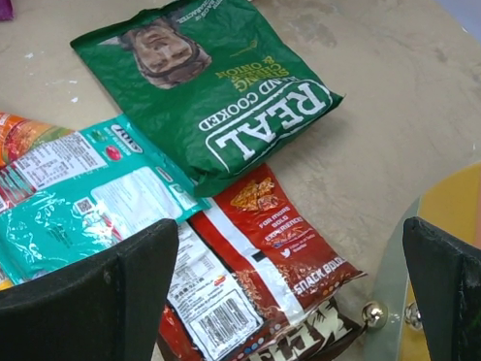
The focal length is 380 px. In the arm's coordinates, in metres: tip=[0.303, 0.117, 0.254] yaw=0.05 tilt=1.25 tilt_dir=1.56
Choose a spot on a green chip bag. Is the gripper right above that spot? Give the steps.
Green chip bag: pixel (199, 70)
Going straight down, the gripper lands at: (250, 277)
Gap right in the image ~ -0.061 m
Gap up in the image ~ 0.219 m
Image right, in the arm's axes = (cos(yaw), sin(yaw)) = (cos(0.05), sin(0.05)) = (0.999, 0.050)
Image up, in the arm's axes = (-sin(yaw), cos(yaw)) = (-0.050, 0.999)
Move = gap right * image right + gap up * image up = -0.061 * (0.999, 0.050) + 0.219 * (-0.050, 0.999) = (-0.072, 0.216) m
Target = tip + move = (0.303, 0.117) + (-0.072, 0.216) = (0.231, 0.333) m
Distance to move = sqrt((-0.072)**2 + 0.216**2) = 0.228 m
Lined up (within 0.02 m)? 0.228 >= 0.02, so no
